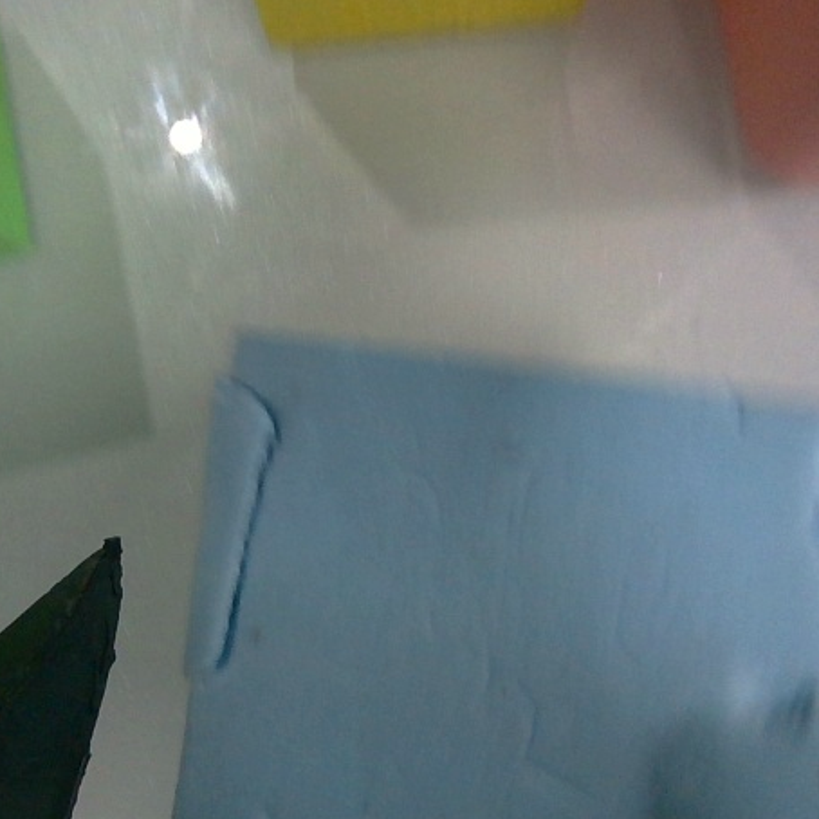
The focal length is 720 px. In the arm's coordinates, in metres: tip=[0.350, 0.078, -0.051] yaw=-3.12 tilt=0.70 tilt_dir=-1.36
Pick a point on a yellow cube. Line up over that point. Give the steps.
Yellow cube: pixel (316, 0)
Going straight down, the gripper lands at: (387, 559)
Error right in the picture ≈ -0.014 m
Error up in the picture ≈ 0.099 m
Picture right, in the arm's axes = (cos(yaw), sin(yaw)) = (cos(-3.12), sin(-3.12)) = (-1.000, -0.022)
Picture up, in the arm's axes = (-sin(yaw), cos(yaw)) = (0.022, -1.000)
Move = error right × picture right + error up × picture up = -0.014 × (-1.000, -0.022) + 0.099 × (0.022, -1.000) = (0.016, -0.099) m
Target = tip + move = (0.350, 0.078) + (0.016, -0.099) = (0.366, -0.021) m
Distance to move = √(0.016² + (-0.099)²) = 0.100 m
Lined up already (within 0.02 m)? 0.100 ≥ 0.02, so no
